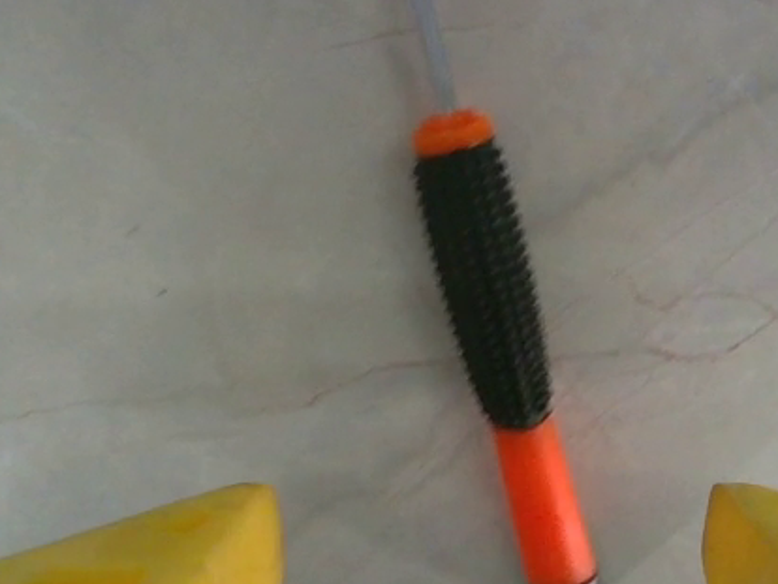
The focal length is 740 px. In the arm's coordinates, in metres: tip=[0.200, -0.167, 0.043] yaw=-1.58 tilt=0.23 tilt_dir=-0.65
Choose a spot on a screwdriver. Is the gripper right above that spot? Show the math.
Screwdriver: pixel (485, 286)
Spot straight below the gripper: (468, 419)
Offset right in the picture: about 0.002 m
Offset up in the picture: about 0.026 m
Picture right, in the arm's axes = (cos(yaw), sin(yaw)) = (cos(-1.58), sin(-1.58)) = (-0.009, -1.000)
Picture up, in the arm's axes = (-sin(yaw), cos(yaw)) = (1.000, -0.009)
Move = offset right * picture right + offset up * picture up = 0.002 * (-0.009, -1.000) + 0.026 * (1.000, -0.009) = (0.026, -0.002) m
New position = tip + move = (0.200, -0.167) + (0.026, -0.002) = (0.226, -0.169) m
Length of the move = sqrt(0.026^2 + (-0.002)^2) = 0.026 m
Lined up (within 0.02 m)? 0.026 >= 0.02, so no
